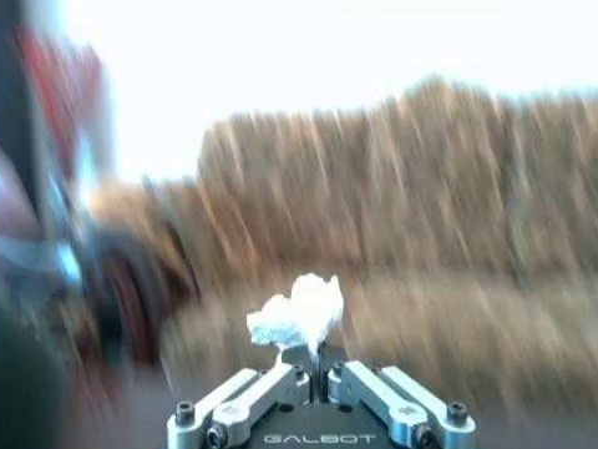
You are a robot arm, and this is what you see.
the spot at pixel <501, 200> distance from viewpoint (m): 1.6
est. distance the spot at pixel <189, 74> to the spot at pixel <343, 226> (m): 1.1
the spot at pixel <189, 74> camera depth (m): 2.2
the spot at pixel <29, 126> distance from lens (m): 2.3
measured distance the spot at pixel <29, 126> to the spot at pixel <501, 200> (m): 2.5
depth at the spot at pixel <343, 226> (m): 1.7
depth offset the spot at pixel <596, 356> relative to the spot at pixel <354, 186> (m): -0.7
